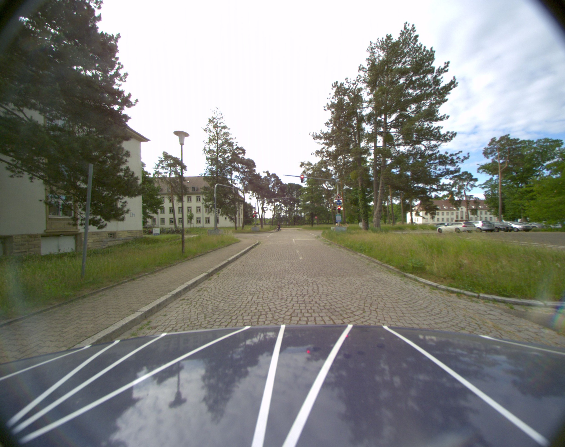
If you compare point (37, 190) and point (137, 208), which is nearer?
point (37, 190)

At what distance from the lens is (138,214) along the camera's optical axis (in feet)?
75.7

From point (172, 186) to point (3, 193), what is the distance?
4299 centimetres

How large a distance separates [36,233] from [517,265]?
979 inches

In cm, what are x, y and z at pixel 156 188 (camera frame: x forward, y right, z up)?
(3535, -2268, 653)

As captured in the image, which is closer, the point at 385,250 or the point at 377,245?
the point at 385,250

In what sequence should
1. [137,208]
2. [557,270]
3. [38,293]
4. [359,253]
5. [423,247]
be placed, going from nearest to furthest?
[38,293] → [557,270] → [423,247] → [359,253] → [137,208]

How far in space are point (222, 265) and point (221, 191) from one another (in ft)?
99.2

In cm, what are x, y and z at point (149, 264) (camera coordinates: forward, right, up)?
(693, -469, -137)

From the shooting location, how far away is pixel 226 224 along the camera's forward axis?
63.8 metres

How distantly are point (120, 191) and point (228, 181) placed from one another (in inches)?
1141

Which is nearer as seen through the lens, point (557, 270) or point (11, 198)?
point (557, 270)

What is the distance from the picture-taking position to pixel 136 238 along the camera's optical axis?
22.6 m

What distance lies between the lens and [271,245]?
15.4m

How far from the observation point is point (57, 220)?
1497 cm

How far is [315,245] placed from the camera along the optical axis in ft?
48.1

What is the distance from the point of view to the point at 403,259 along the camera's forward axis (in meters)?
6.70

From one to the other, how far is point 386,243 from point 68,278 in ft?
34.5

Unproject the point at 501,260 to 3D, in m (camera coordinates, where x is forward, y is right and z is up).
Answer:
(5.37, 5.89, -0.94)

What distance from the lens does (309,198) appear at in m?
53.4

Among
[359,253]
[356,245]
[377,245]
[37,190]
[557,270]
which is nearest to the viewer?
[557,270]

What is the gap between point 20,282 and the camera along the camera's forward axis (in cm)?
399

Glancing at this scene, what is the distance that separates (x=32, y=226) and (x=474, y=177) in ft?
368
